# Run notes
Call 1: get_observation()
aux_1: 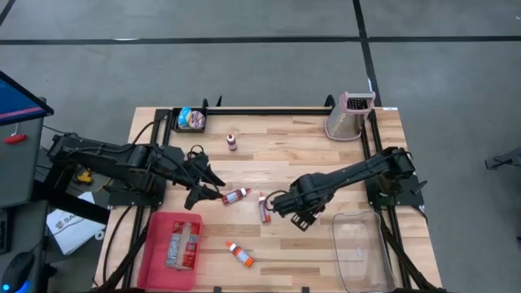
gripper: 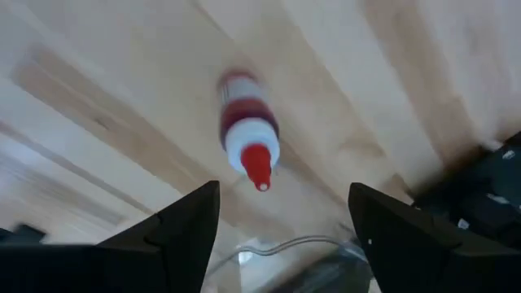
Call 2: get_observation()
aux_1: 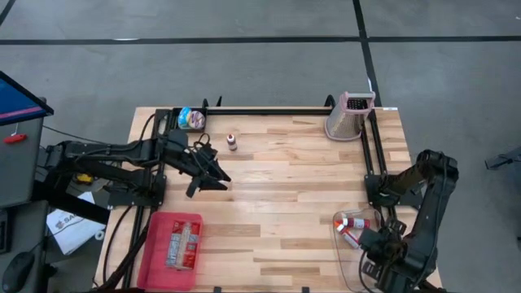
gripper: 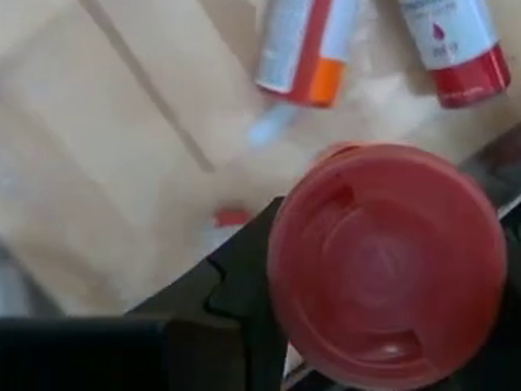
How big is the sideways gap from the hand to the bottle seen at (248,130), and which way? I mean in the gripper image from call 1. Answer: Left by 17 millimeters
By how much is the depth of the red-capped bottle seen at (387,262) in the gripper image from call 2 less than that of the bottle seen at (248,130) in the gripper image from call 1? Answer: 63 millimeters
